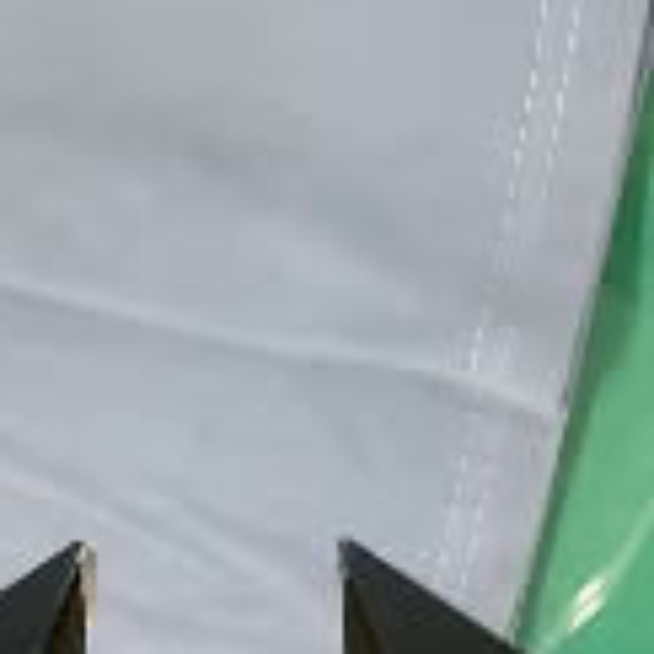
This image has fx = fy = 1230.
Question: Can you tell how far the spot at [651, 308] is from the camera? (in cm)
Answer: 28.8

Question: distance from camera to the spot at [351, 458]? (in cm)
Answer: 31.2

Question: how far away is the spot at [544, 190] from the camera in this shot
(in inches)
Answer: 11.2

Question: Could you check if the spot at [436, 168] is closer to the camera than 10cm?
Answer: No.

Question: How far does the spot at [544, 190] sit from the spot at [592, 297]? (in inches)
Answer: 1.1

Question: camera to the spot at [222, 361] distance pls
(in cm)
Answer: 31.4

